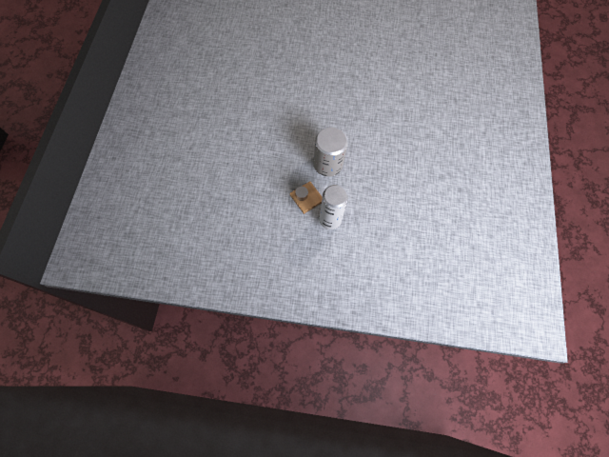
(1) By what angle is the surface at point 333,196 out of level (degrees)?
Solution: 0
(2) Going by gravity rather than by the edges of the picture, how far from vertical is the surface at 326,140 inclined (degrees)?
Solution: 90
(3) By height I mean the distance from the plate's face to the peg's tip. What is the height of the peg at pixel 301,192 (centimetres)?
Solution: 1.7
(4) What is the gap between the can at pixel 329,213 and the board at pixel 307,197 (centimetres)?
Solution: 2.1
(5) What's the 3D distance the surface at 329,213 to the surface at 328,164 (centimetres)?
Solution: 14.1
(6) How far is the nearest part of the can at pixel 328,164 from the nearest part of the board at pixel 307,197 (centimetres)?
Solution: 3.2
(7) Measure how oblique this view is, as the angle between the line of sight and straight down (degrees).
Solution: 21
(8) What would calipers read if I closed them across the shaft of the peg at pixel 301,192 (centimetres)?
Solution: 3.0
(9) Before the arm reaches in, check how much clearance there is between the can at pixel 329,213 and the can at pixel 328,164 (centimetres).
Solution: 8.6
